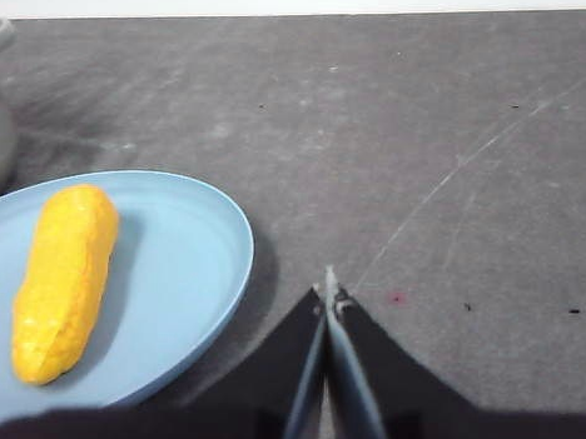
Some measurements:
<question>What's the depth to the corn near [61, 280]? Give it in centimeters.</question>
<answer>28.1</answer>
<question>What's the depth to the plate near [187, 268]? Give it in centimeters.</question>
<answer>32.9</answer>
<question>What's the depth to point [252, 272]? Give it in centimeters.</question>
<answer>33.0</answer>
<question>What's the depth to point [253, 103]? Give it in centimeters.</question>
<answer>51.9</answer>
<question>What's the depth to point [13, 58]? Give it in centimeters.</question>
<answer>66.8</answer>
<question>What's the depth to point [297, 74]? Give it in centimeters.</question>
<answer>56.9</answer>
